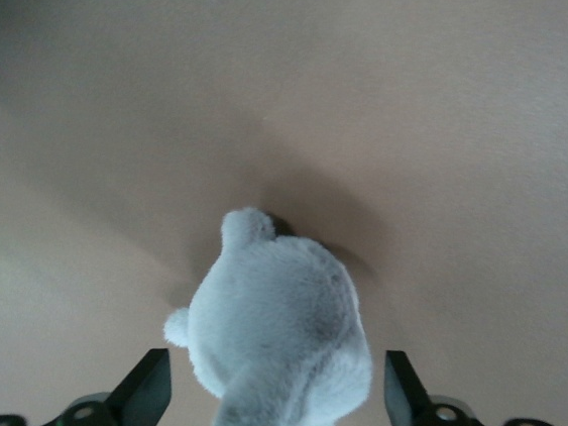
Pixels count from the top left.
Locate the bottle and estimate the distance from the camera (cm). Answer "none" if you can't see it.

none

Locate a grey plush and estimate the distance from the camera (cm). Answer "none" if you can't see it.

<278, 324>, 14 centimetres

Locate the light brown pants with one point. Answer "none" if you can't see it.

none

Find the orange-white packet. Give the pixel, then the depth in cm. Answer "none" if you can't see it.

none

